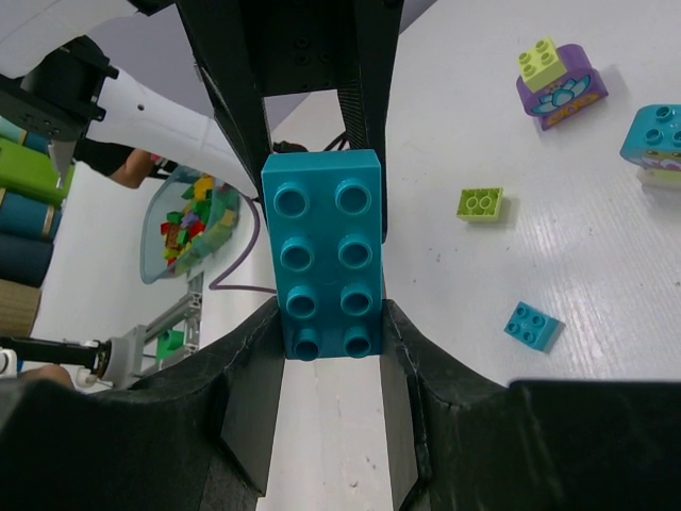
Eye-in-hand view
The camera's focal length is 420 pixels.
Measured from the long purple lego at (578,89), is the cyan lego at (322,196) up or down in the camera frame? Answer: Down.
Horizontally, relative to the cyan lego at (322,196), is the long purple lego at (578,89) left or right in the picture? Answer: Right.
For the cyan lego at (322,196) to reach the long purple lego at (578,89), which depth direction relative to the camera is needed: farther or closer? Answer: Farther.
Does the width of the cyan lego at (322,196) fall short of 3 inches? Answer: Yep.
